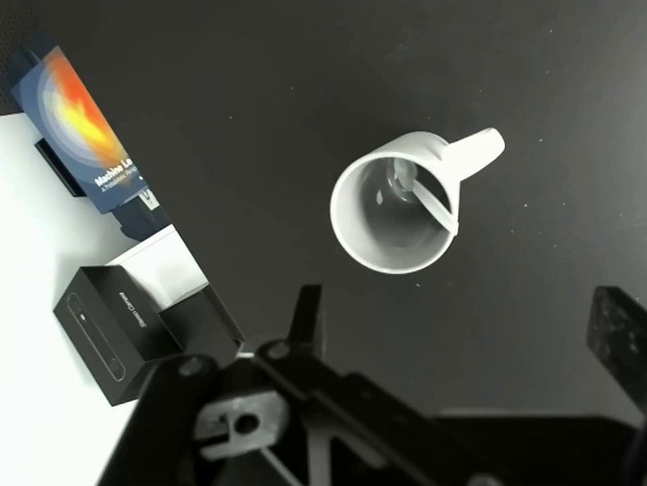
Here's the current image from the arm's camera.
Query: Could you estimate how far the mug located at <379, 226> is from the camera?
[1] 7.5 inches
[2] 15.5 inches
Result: 2
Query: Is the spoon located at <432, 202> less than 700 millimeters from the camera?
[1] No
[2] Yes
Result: 2
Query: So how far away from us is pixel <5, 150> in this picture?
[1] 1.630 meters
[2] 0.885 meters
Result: 2
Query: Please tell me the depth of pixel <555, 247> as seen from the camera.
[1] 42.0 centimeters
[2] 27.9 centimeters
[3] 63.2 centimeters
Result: 1
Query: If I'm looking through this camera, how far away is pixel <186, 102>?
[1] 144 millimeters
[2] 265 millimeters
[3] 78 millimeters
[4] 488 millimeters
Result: 4
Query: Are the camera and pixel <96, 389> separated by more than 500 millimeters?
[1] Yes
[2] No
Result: 1
